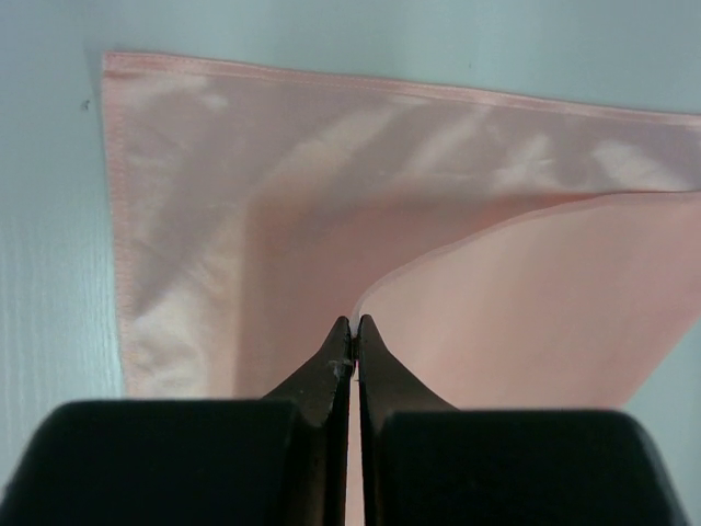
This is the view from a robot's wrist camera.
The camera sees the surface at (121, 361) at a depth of 21.5 cm.
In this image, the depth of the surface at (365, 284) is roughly 24.4 cm.
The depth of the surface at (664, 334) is 32.0 cm.
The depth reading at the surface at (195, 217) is 21.1 cm.
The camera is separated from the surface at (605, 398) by 32.0 cm.
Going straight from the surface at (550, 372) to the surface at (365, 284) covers 15.4 cm.
